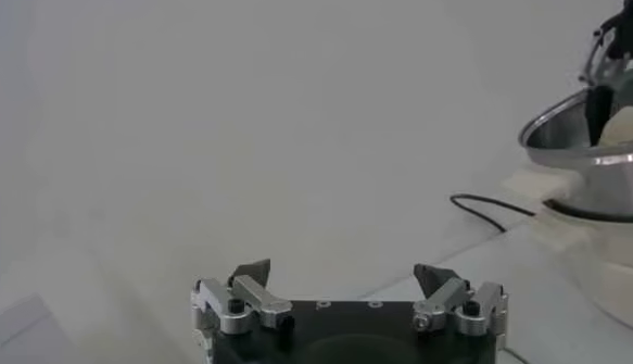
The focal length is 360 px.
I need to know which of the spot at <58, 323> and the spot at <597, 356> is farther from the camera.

The spot at <58, 323>

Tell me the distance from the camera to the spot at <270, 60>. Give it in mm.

Approx. 592 millimetres

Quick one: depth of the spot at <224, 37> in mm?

Approx. 580 millimetres

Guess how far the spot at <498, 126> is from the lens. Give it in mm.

Approx. 635 millimetres

